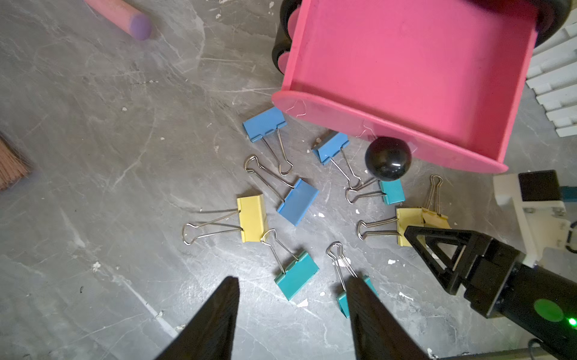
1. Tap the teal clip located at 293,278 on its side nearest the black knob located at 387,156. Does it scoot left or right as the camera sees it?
left
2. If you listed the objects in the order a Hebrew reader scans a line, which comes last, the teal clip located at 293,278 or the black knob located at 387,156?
the teal clip
